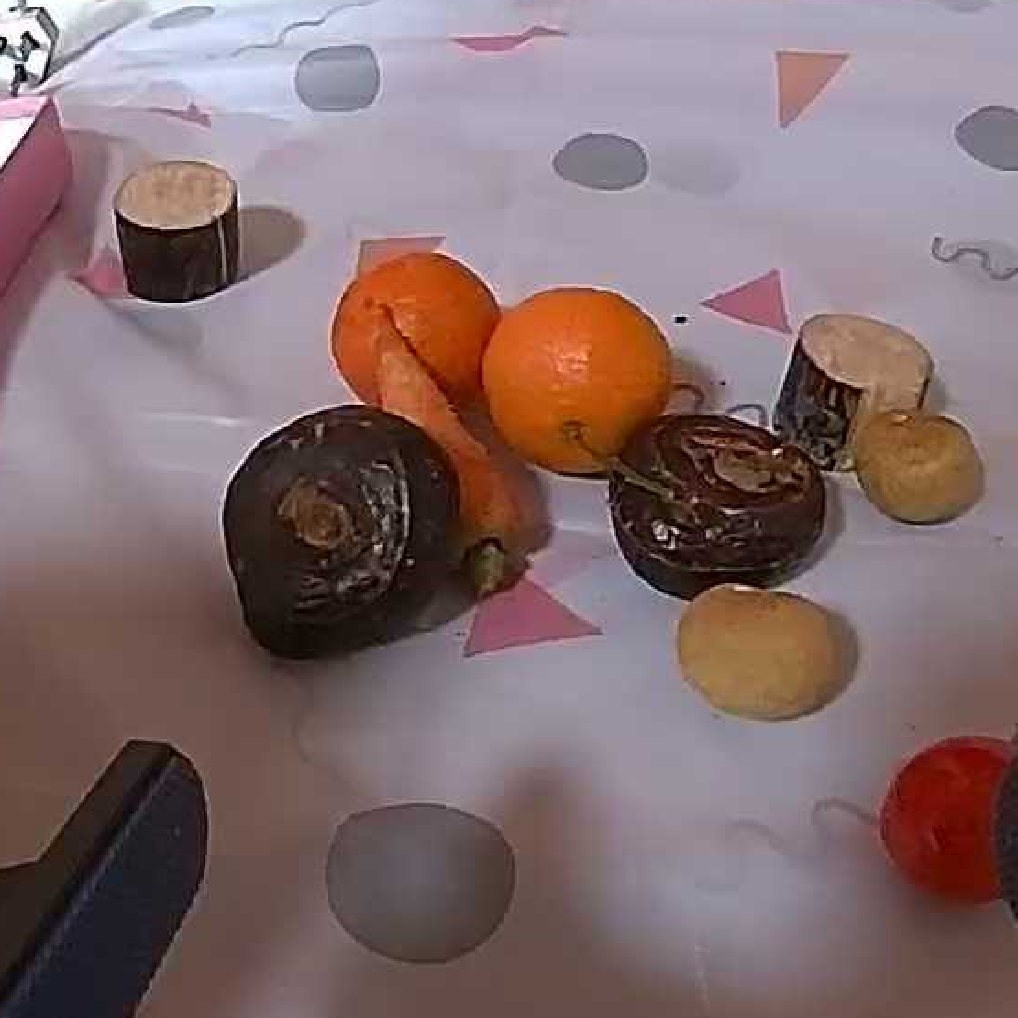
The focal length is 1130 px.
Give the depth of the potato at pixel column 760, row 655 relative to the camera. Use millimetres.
Roughly 193 mm.
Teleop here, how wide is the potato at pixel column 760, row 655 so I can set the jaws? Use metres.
0.030 m, roughly.
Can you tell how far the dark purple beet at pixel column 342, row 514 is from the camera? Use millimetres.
The dark purple beet at pixel column 342, row 514 sits about 204 mm away.
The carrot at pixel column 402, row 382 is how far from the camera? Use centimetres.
23.5 cm, roughly.
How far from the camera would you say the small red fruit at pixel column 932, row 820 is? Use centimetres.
16.5 cm from the camera.
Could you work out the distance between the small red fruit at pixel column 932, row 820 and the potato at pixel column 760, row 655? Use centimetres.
About 4.3 cm.
